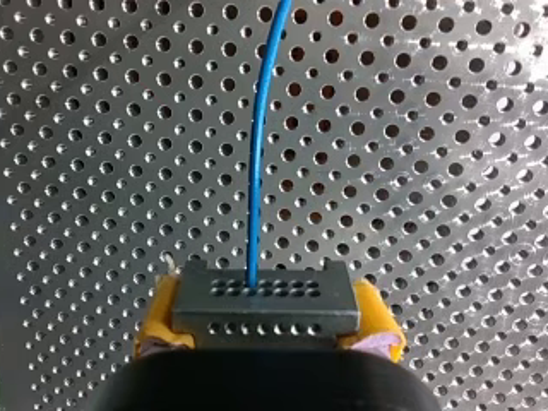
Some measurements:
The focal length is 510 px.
Please verify whether the lens is less than 0.3 metres from the point at 473,387. (Y/N)
N
i need the depth for the point at 199,55
A rough figure will do.
about 0.31 metres
How much distance separates the camera from the point at 290,108? A rough figure will do.
about 0.31 metres
depth of the point at 303,139
A rough figure will do.
about 0.32 metres
